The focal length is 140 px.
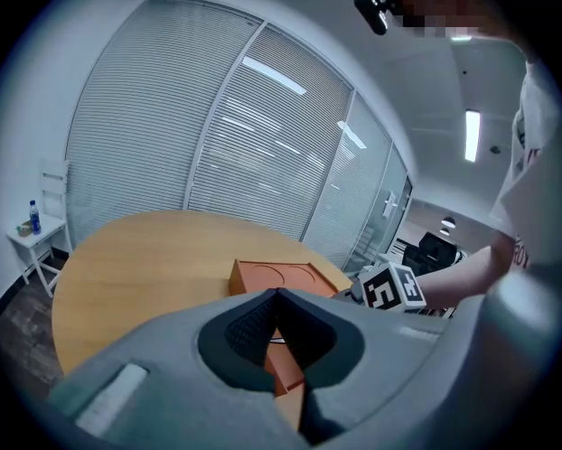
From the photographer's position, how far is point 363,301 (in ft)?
0.57

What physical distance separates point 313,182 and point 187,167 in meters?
1.05

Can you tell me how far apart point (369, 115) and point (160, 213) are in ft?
7.40

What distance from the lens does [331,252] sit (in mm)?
1789

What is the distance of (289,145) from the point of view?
1.00 metres

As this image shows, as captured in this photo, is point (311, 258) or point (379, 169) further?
point (379, 169)

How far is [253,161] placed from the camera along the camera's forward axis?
36.69 inches

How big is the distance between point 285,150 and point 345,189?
874 millimetres

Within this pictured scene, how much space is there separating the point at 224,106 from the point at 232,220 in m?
0.78

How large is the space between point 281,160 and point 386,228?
2.70 meters

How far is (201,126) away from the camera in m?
0.69

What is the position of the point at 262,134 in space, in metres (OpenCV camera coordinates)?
(-0.135, -0.665, 0.881)

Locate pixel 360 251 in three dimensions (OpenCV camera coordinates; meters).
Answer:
(1.411, 0.481, 2.224)

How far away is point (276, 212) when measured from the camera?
118.3 cm

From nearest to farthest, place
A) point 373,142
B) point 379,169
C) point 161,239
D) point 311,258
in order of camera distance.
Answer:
point 161,239, point 311,258, point 373,142, point 379,169

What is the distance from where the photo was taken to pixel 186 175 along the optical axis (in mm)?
762

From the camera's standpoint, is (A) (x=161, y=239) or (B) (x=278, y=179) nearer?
(A) (x=161, y=239)

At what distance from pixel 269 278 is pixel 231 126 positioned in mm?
971

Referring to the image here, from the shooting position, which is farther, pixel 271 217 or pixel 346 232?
pixel 346 232

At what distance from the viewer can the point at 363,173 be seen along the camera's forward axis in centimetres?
153.0

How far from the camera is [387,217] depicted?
7.569 ft

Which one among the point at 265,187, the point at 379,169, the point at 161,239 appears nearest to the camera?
the point at 161,239

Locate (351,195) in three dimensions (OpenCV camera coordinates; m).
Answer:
(0.862, -0.360, 1.553)
